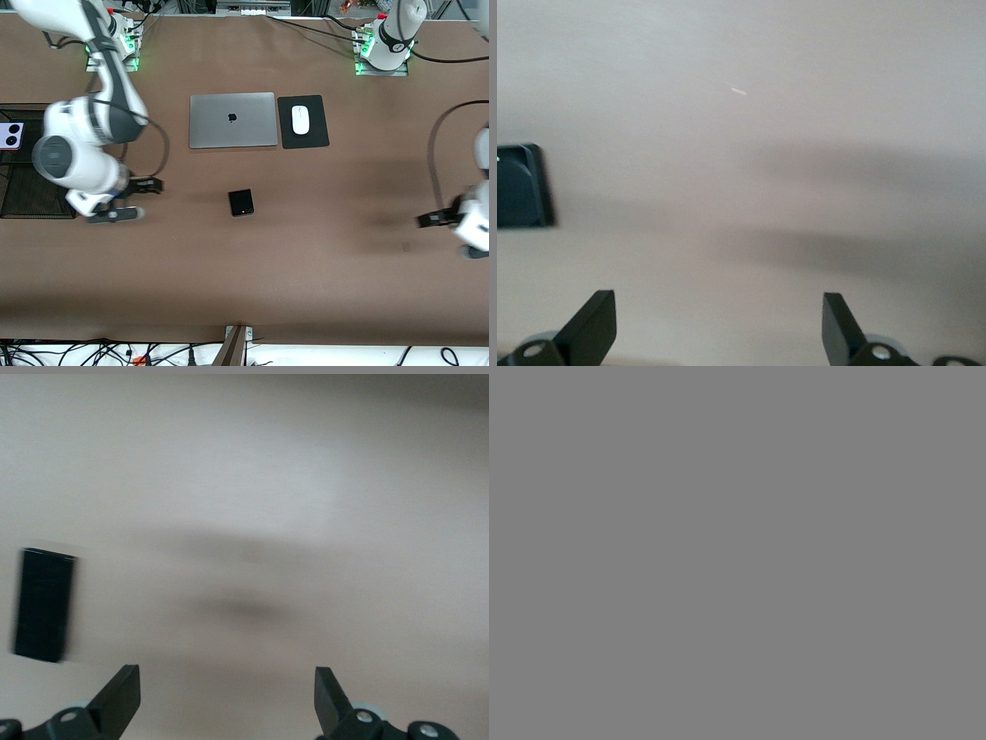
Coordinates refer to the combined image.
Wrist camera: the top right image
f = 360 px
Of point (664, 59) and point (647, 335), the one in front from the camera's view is point (664, 59).
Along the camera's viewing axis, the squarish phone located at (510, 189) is 13.4 in out.
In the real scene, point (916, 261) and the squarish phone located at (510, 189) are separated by 15.4 in, point to point.
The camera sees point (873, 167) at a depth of 12.1 in.
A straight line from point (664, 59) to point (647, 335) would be 11.0 in long.
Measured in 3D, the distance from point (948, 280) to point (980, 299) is 1.4 in.
